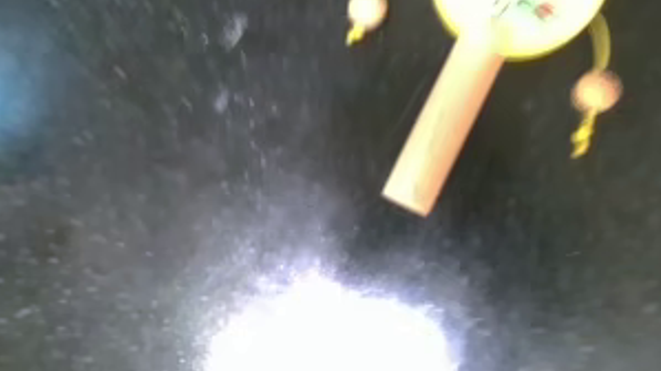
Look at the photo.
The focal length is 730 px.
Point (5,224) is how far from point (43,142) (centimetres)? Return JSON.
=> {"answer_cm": 3.1}
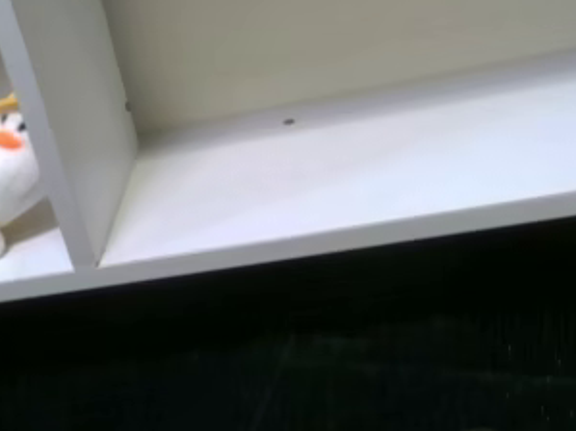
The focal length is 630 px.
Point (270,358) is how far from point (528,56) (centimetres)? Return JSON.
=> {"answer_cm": 30.7}
